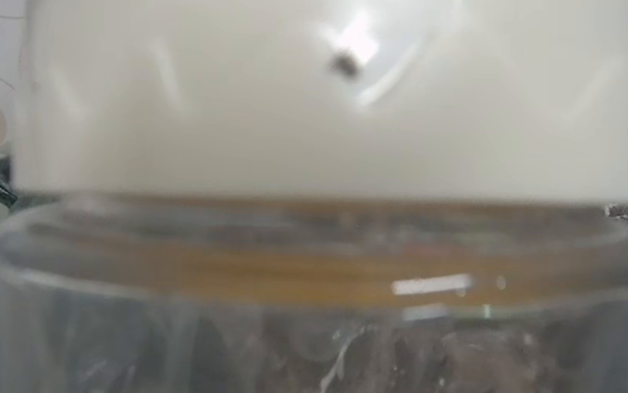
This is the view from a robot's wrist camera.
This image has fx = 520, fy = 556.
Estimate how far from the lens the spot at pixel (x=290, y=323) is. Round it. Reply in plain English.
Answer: The spot at pixel (x=290, y=323) is at a depth of 0.06 m.
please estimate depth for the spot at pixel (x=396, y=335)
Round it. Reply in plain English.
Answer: In this image, the depth of the spot at pixel (x=396, y=335) is roughly 0.06 m.
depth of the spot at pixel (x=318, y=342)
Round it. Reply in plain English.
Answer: The distance from the camera to the spot at pixel (x=318, y=342) comes out to 0.06 m.
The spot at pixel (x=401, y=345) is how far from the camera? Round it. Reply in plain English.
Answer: Judging by eye, the spot at pixel (x=401, y=345) is 0.06 m from the camera.
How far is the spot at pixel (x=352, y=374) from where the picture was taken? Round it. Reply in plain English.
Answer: The camera is separated from the spot at pixel (x=352, y=374) by 0.06 m.
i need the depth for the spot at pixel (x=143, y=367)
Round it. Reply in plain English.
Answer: Judging by eye, the spot at pixel (x=143, y=367) is 0.07 m from the camera.
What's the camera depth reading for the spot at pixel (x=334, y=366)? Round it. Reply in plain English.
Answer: Judging by eye, the spot at pixel (x=334, y=366) is 0.06 m from the camera.
